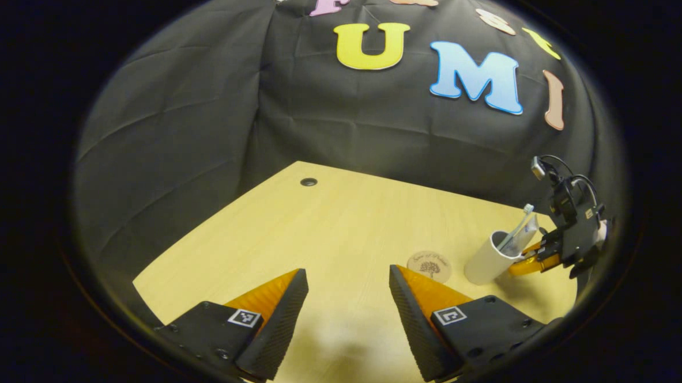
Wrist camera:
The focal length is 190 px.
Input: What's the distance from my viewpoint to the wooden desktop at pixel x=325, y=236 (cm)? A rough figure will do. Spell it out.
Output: thirty-nine centimetres
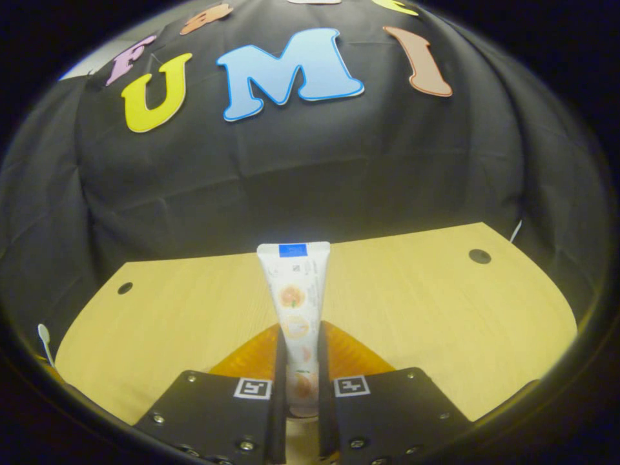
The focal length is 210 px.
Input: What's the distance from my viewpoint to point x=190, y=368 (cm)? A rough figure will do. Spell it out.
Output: eighteen centimetres
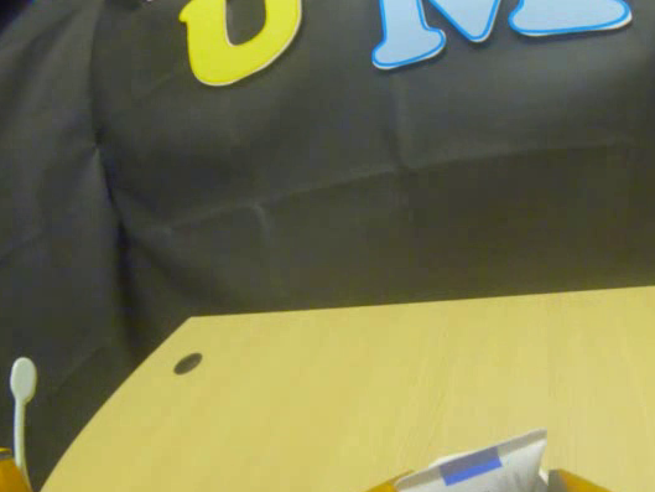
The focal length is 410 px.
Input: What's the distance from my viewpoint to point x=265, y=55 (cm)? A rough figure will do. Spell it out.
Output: fifty-nine centimetres
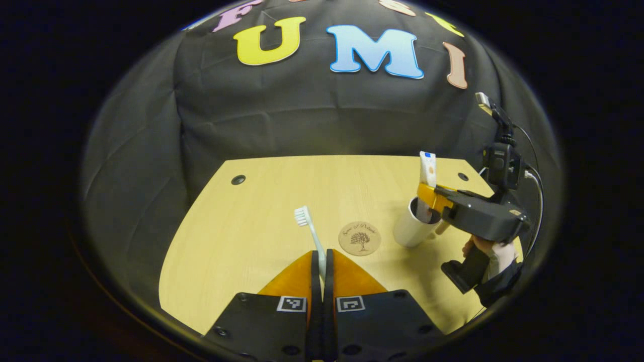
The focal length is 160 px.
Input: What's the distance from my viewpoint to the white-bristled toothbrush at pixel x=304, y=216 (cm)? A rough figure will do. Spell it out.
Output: eighteen centimetres
